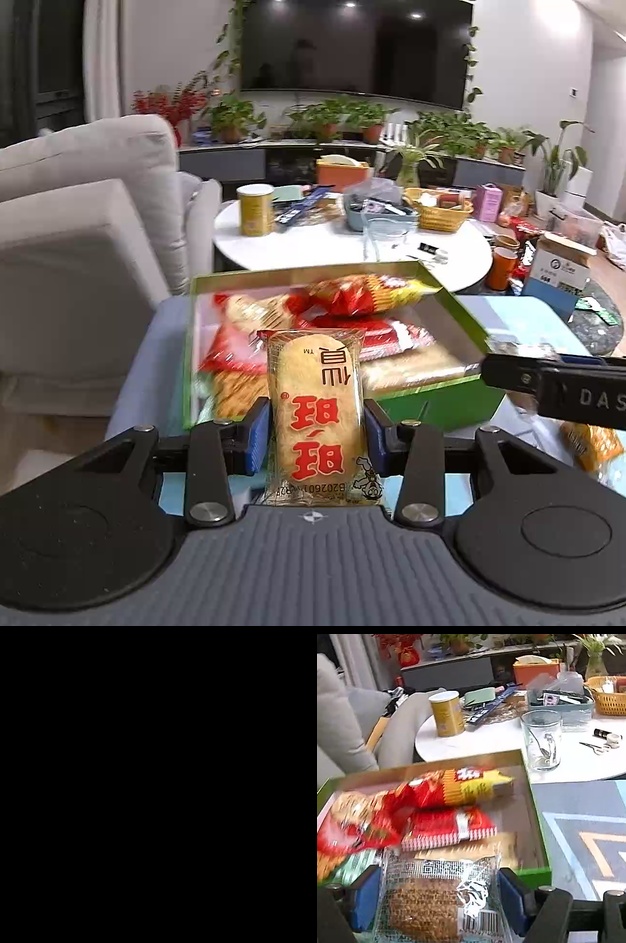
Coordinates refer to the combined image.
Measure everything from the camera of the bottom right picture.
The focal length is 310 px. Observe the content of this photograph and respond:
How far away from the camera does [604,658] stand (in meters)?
2.003

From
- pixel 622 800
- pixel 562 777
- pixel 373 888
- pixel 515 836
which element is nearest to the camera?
pixel 373 888

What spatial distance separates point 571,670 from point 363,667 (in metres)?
1.633

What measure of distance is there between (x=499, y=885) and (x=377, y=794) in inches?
11.29

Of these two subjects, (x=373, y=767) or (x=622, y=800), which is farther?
(x=373, y=767)

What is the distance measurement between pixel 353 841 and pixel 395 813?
2.28 inches

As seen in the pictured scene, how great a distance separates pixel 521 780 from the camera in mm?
379

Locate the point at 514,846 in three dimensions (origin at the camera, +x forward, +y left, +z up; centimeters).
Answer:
(29.7, -4.2, -5.6)

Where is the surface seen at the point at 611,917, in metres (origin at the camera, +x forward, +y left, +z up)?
(0.074, -0.039, -0.034)

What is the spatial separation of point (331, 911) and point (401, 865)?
5.7cm

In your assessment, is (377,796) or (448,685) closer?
(377,796)

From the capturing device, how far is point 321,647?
1.920 m

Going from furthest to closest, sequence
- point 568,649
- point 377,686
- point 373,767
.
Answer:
point 377,686 > point 568,649 > point 373,767

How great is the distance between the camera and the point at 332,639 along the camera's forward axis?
191.5 cm

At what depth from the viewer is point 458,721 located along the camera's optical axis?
88.7cm

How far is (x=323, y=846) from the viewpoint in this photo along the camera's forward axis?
1.076 feet

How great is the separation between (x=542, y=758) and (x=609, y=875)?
38.2 cm

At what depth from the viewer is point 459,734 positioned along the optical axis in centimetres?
89.5

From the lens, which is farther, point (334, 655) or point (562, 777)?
point (334, 655)

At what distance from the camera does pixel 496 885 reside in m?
0.125

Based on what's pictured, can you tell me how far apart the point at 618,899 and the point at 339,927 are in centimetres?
8.0

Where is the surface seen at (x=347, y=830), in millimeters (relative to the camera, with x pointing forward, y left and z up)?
(338, 143, -48)

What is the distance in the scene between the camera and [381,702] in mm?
762
